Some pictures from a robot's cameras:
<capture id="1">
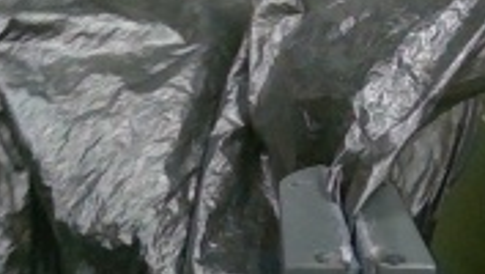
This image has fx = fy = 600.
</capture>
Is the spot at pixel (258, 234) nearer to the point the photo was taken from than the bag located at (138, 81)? yes
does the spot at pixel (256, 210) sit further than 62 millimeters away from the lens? yes
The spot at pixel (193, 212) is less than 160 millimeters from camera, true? yes
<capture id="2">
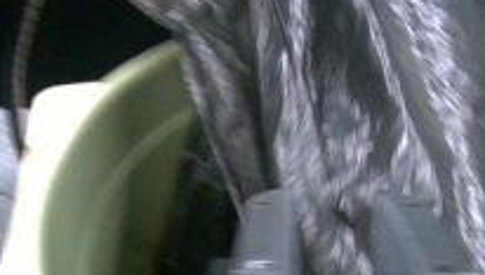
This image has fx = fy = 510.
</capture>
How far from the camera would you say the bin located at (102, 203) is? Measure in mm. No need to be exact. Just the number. 193
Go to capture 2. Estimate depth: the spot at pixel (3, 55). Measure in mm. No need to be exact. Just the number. 1264
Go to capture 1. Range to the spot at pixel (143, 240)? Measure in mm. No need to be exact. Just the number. 123
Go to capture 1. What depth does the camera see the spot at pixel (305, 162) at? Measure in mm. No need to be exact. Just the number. 118
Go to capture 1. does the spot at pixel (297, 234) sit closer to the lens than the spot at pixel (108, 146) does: yes
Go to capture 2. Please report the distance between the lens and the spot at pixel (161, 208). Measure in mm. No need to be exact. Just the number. 230
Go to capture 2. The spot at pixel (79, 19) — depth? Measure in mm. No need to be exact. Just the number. 1165
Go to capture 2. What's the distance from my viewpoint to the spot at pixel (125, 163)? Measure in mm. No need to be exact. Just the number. 207
